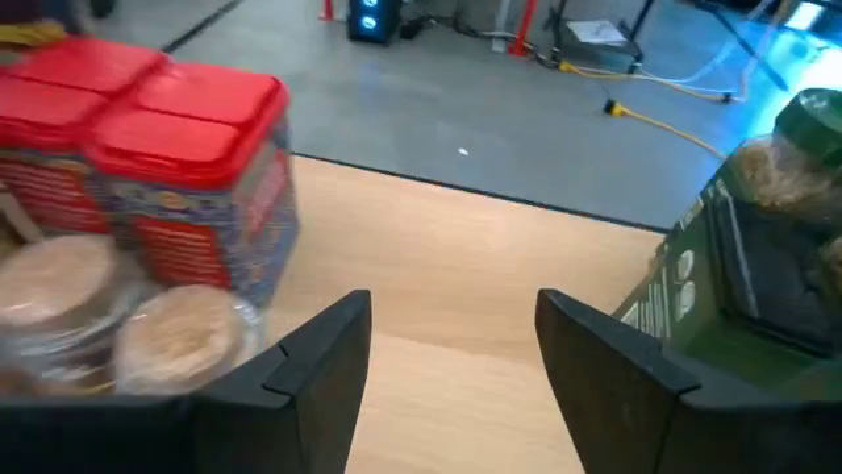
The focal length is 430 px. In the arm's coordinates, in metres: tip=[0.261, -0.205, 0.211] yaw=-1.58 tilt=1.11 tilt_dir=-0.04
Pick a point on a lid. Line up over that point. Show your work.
Lid: at (808, 123)
Where the gripper would land: (432, 418)
Gap right in the image ≈ 0.126 m
Gap up in the image ≈ 0.069 m
Image right, in the arm's axes = (cos(yaw), sin(yaw)) = (cos(-1.58), sin(-1.58)) = (-0.009, -1.000)
Image up, in the arm's axes = (-sin(yaw), cos(yaw)) = (1.000, -0.009)
Move = gap right × image right + gap up × image up = 0.126 × (-0.009, -1.000) + 0.069 × (1.000, -0.009) = (0.068, -0.127) m
Goal = tip + move = (0.261, -0.205) + (0.068, -0.127) = (0.329, -0.332) m
Distance to move = √(0.068² + (-0.127)²) = 0.144 m
Lined up before moving (within 0.02 m)? 0.144 ≥ 0.02, so no
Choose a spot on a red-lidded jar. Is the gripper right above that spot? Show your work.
Red-lidded jar: at (188, 150)
Where the gripper would land: (432, 418)
Gap right in the image ≈ -0.082 m
Gap up in the image ≈ 0.048 m
Image right, in the arm's axes = (cos(yaw), sin(yaw)) = (cos(-1.58), sin(-1.58)) = (-0.009, -1.000)
Image up, in the arm's axes = (-sin(yaw), cos(yaw)) = (1.000, -0.009)
Move = gap right × image right + gap up × image up = -0.082 × (-0.009, -1.000) + 0.048 × (1.000, -0.009) = (0.049, 0.082) m
Goal = tip + move = (0.261, -0.205) + (0.049, 0.082) = (0.310, -0.123) m
Distance to move = √(0.049² + 0.082²) = 0.096 m
Lined up (within 0.02 m)? 0.096 ≥ 0.02, so no
